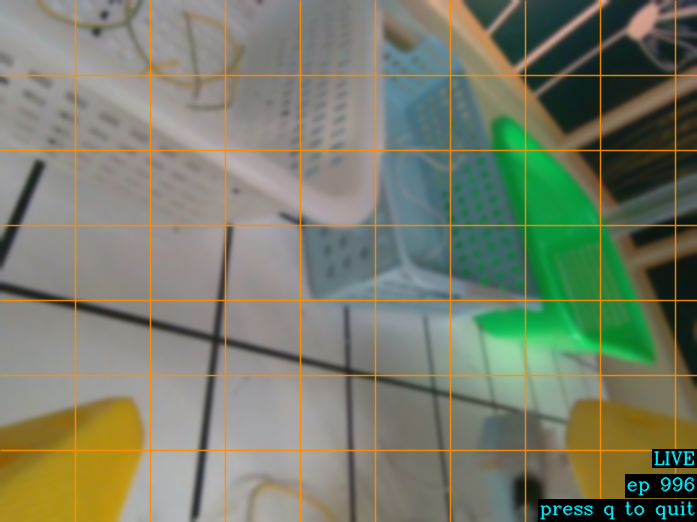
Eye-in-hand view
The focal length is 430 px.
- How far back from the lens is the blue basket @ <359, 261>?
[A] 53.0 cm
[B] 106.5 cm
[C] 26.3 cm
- C
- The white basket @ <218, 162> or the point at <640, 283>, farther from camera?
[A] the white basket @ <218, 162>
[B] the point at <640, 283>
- B
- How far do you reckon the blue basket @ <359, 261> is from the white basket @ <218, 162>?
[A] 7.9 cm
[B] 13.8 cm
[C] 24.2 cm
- B
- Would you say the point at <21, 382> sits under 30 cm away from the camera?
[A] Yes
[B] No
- A
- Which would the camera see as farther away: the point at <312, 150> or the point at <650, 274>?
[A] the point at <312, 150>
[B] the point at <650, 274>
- B
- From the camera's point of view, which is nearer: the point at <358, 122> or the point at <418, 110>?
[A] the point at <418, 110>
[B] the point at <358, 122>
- B
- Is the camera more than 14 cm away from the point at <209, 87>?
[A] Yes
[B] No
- A
